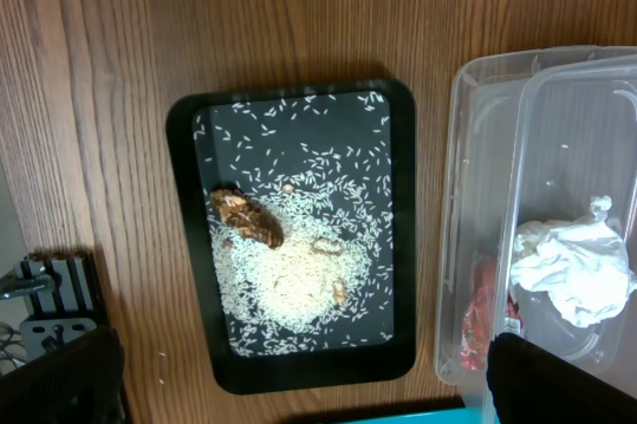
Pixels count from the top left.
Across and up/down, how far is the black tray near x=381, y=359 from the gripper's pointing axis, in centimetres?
Right 7.5 cm, down 23.8 cm
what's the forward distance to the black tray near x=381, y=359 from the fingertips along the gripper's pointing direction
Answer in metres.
About 0.217 m
